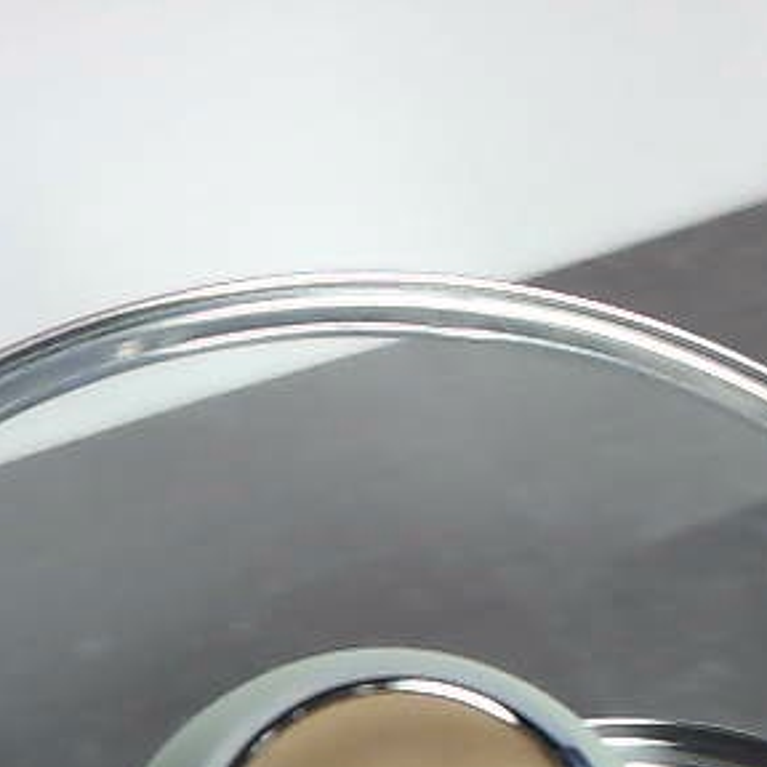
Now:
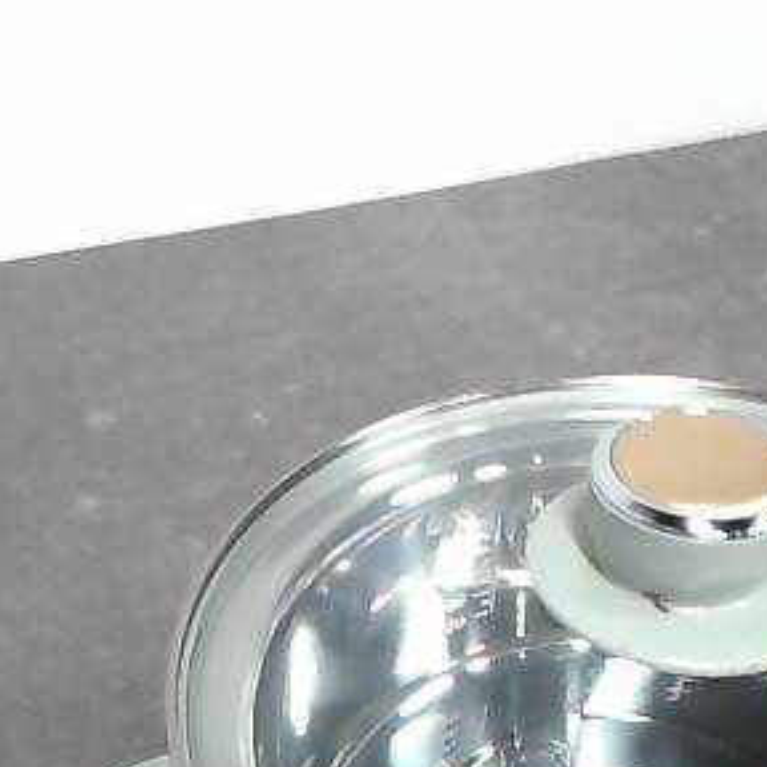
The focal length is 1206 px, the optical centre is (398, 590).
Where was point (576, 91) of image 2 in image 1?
[525, 210]
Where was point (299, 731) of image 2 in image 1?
out of view
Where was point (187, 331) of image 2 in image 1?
[170, 532]
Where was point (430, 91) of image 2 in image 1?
[380, 236]
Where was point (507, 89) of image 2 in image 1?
[456, 220]
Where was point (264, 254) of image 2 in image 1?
[236, 429]
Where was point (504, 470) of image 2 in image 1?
out of view
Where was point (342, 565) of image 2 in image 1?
out of view
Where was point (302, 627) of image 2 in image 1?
out of view
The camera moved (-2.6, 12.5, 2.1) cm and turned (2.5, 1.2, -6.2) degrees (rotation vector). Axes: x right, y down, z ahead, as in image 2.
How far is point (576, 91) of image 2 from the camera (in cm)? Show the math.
Match in image 1: (525, 210)
Lens distortion: small
Corrected for the turn = (525, 210) rotated by (-2.5, -1.2, 6.2) degrees = (535, 282)
Parallax in y = 282 - 91 = 191 px
Pixels from centre = 282 - 590 = -308 px
Depth = (focal length * move down - pixels from centre * move ahead) / parallax = (1206 * 12.5 - (-308) * 2.1) / 191 = (15075 - (-646.8)) / 191 = 15721.8 / 191 = 82.3 cm
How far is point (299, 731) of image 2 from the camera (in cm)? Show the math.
Match in image 1: out of view, so can't triangulate
Estimated depth ≈ 31.5 cm
